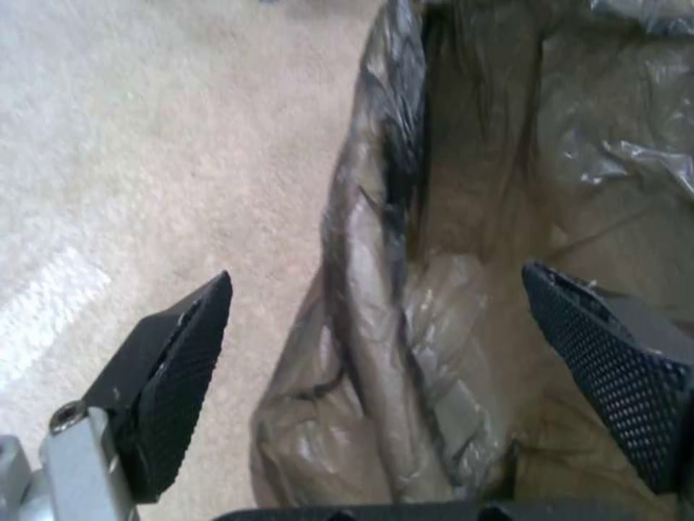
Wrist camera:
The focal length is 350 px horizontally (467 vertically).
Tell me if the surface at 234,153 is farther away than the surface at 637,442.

Yes.

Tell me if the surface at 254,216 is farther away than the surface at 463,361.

Yes.

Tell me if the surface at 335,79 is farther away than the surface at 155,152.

Yes.

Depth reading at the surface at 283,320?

~13.6 inches.

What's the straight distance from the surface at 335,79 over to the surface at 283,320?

~10.1 inches.

